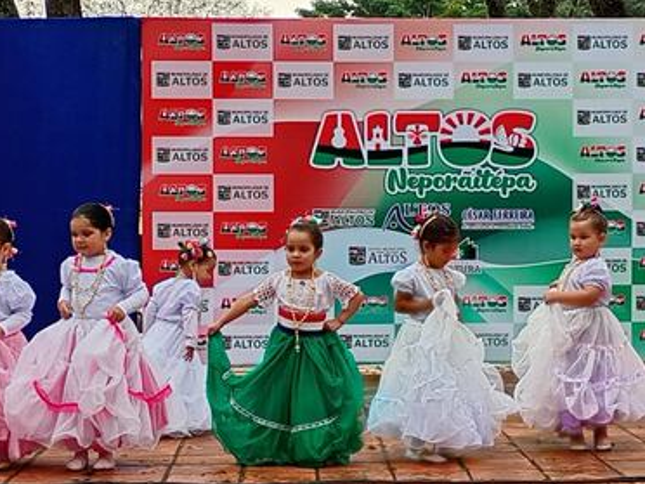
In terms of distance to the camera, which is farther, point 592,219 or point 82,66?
point 82,66

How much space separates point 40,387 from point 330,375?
4.45ft

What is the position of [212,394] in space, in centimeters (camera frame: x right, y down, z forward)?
(-53, 74, 633)

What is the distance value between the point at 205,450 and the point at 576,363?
201 centimetres

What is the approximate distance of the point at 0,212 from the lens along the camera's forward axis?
987 cm

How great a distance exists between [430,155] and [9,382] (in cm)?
439

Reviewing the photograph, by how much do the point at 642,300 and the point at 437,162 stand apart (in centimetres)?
188

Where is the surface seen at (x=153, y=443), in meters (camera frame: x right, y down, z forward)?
(-0.81, 0.97, 6.26)

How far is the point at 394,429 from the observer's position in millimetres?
6378

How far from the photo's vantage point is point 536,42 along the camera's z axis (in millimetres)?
9658

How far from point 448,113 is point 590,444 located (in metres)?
3.58

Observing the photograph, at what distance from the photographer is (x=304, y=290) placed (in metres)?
6.31

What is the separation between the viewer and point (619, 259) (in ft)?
31.7

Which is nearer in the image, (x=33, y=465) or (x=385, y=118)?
(x=33, y=465)

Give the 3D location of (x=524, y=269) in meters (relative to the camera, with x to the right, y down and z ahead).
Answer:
(1.53, 0.21, 9.68)

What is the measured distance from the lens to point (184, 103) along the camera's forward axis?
972 cm

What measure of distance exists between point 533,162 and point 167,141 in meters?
2.75

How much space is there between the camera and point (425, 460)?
6.36m

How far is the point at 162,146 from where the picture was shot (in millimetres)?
9702

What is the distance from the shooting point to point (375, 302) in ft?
31.6
